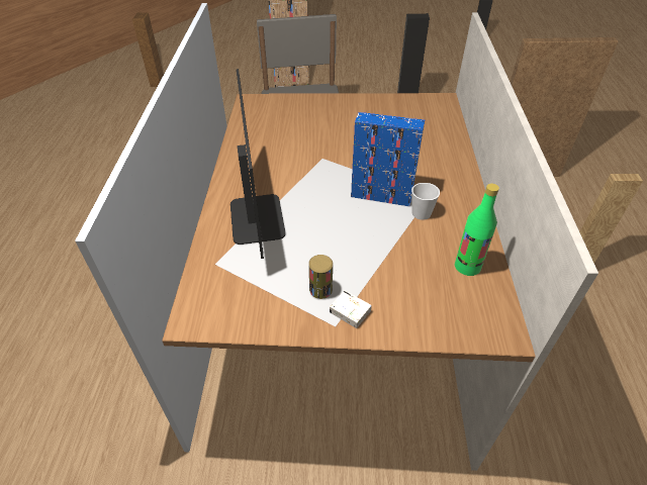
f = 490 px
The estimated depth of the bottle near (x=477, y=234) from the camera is 1.35 m.
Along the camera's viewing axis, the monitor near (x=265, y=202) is 1.67 m out.
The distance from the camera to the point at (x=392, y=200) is 1.67 m.
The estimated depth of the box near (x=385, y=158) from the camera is 1.56 m.
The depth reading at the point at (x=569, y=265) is 1.11 m.
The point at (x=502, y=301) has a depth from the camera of 1.40 m.
